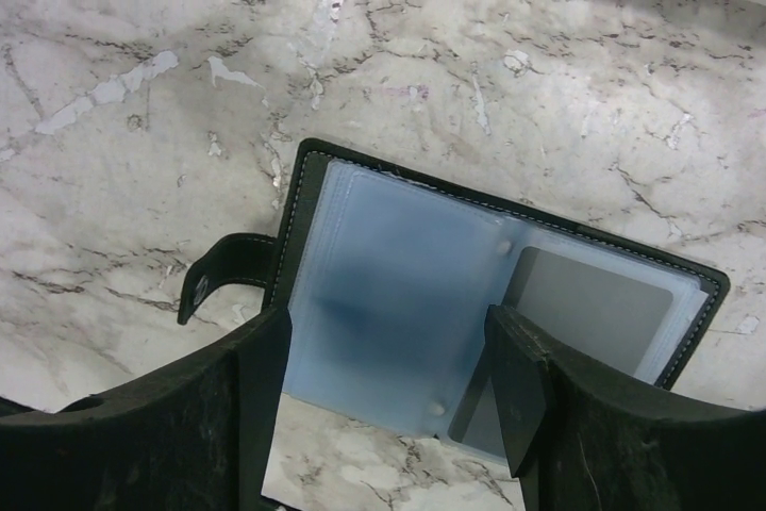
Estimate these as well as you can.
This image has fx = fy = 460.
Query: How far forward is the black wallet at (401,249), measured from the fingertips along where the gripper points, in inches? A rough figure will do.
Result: 1
